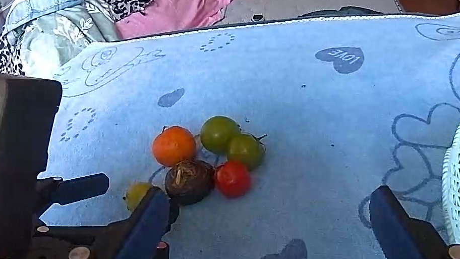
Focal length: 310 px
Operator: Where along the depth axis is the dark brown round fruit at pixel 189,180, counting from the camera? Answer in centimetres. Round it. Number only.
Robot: 23
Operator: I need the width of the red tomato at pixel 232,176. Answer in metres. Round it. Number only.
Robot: 0.03
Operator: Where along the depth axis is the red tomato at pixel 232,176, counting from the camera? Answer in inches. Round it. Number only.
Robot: 9
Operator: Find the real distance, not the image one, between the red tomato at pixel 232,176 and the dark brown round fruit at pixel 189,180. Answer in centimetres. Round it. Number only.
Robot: 3
